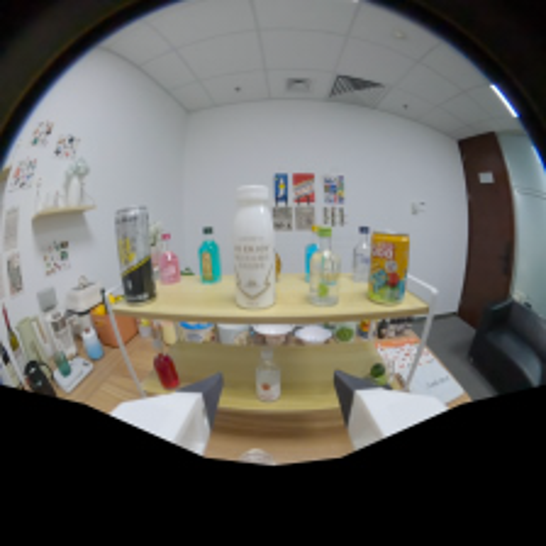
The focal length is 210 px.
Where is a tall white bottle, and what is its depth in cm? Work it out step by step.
Pixel: (254, 247)
Opposite edges: (253, 186), (253, 308)
Size in pixels = 308 − 186 = 122 px
Actual size ≈ 14.6 cm
Distance = focal length × actual size ÷ size in pixels = 210 × 14.6 ÷ 122 = 25.1 cm
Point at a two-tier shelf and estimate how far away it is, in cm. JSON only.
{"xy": [293, 308], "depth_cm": 26.2}
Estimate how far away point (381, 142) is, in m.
1.755
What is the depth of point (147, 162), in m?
1.284
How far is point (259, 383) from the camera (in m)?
0.296
